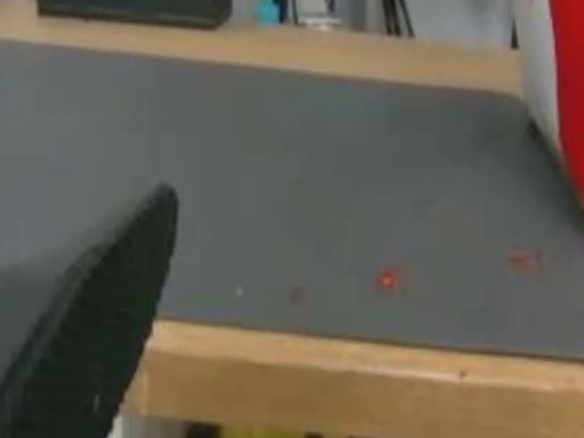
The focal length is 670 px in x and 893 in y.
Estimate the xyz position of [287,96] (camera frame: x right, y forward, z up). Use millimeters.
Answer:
(-1, 554, 77)

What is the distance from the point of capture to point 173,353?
239 mm

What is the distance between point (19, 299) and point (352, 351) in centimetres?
16.2

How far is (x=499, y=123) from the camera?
1.672ft

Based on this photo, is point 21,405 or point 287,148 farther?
point 287,148

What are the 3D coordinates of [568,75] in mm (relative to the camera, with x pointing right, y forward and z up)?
(143, 321, 56)

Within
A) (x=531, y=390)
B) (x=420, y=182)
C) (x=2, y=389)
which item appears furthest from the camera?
(x=420, y=182)

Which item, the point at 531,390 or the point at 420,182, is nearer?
the point at 531,390

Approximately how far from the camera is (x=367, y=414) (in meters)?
0.230

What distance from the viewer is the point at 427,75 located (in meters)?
0.667

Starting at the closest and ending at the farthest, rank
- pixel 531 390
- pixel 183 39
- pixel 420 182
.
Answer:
pixel 531 390, pixel 420 182, pixel 183 39

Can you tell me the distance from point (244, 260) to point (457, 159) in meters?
0.187

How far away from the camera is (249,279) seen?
284mm

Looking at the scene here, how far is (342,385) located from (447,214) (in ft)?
0.466

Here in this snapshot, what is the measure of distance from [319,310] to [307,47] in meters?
0.519

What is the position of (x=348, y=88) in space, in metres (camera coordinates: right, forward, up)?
(0.053, 0.595, 0.089)

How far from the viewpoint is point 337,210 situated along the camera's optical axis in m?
0.350

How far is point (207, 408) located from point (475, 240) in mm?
148

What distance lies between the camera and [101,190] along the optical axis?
1.201 ft

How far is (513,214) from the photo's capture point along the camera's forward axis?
0.347 meters

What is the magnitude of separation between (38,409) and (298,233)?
245 mm

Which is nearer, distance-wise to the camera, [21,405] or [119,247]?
[21,405]

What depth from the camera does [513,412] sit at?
22.0 centimetres
